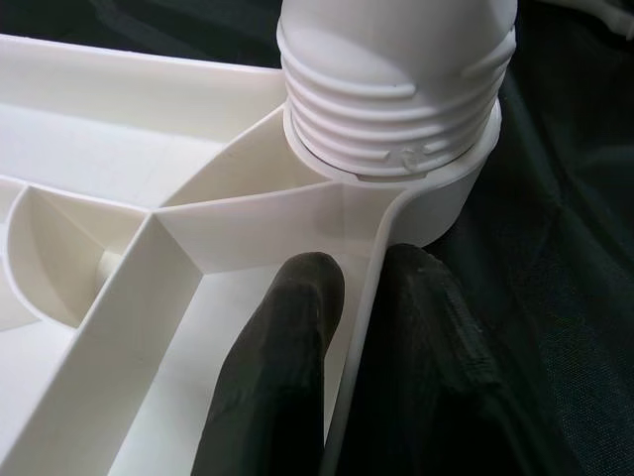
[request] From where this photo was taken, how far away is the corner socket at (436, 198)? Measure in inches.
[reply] 3.8 in.
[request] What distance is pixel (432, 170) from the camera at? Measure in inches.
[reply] 3.6 in.
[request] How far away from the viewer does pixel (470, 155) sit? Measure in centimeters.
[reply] 9.8 cm.
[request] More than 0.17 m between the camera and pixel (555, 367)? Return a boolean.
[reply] False
